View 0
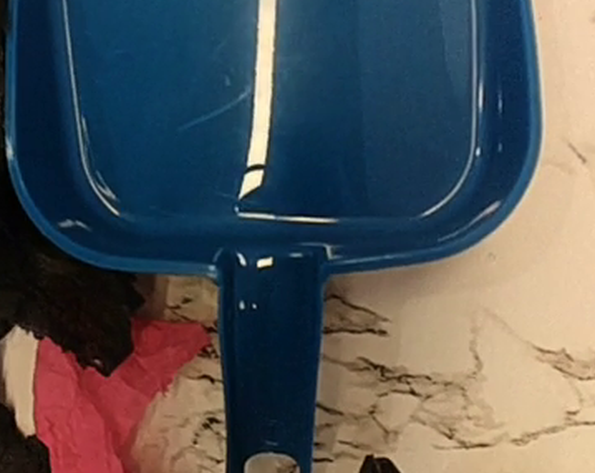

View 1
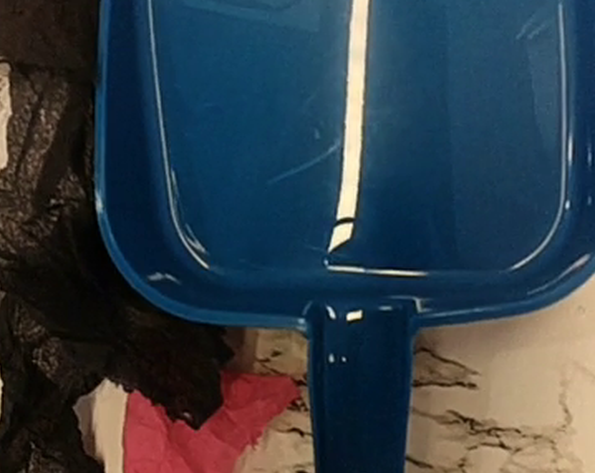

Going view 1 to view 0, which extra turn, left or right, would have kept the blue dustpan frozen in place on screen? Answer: left
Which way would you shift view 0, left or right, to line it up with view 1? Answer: right
